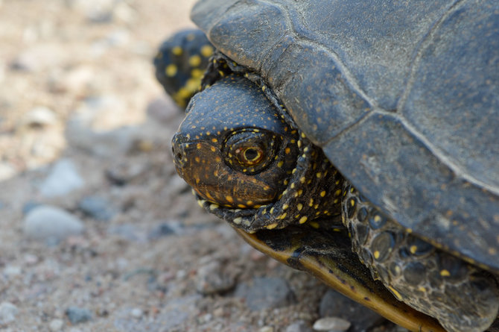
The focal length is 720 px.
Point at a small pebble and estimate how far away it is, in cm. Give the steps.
Pixel: (51, 224)
Edge pixels: (24, 222), (83, 226)
Size in pixels = √((83 - 24)² + (226 - 222)²) = 59 px
True size ≈ 1.4 cm
Distance = focal length × true size / size in pixels = 720 × 1.4 / 59 = 17.1 cm
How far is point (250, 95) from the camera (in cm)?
13.9
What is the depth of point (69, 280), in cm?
15.8
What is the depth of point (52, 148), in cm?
20.2
